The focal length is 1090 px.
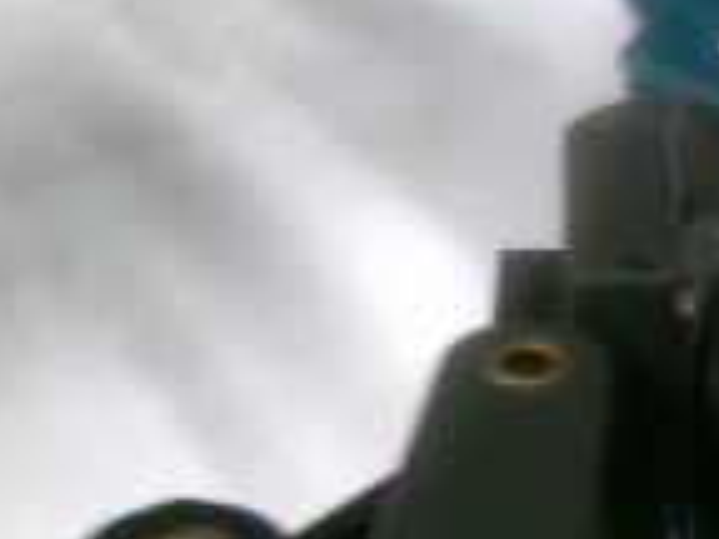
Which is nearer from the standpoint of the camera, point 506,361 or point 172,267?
point 506,361

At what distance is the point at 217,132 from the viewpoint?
0.31 meters

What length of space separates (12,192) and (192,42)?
0.219 ft

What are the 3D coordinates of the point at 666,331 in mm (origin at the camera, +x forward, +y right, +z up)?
(78, 22, -5)

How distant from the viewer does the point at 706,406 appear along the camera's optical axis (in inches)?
3.16

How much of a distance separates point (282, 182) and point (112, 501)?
0.281 feet

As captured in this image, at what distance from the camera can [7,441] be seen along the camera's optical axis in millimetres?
274

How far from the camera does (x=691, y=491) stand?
0.08 metres

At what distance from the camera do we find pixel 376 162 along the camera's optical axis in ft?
0.90

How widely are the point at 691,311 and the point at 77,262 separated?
244mm

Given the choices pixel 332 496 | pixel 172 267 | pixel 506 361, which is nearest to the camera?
pixel 506 361

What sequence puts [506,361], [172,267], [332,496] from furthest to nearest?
[172,267] > [332,496] > [506,361]

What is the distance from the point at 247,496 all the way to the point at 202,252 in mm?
72

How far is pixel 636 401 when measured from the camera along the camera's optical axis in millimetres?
80

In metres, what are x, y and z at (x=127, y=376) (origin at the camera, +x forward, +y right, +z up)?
(0.269, -0.052, -0.024)

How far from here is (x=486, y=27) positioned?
0.29 meters

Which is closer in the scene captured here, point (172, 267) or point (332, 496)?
point (332, 496)

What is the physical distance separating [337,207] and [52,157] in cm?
10.5

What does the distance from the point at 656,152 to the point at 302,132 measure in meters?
0.20

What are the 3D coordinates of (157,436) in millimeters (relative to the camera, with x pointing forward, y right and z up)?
(254, -42, -36)

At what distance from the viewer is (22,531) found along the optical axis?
0.26 meters

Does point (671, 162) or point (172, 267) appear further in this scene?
point (172, 267)

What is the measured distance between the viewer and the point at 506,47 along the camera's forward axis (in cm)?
27.9
